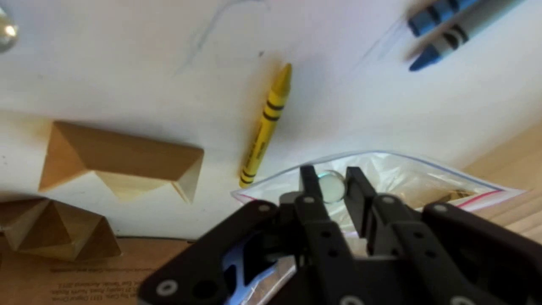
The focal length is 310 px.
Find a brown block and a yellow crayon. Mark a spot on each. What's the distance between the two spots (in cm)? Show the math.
Brown block: pixel (136, 163), depth ≈ 13.2 cm
Yellow crayon: pixel (279, 92), depth ≈ 12.7 cm
Difference in the image plane ≈ 6.7 cm
Depth difference = 13.2 - 12.7 = 0.5 cm
Total distance = √(difference in the image plane² + depth difference²) = √(6.7² + 0.5²) = 6.7 cm
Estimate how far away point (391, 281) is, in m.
0.087
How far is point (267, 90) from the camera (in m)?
0.134
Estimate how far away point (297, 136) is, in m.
0.164
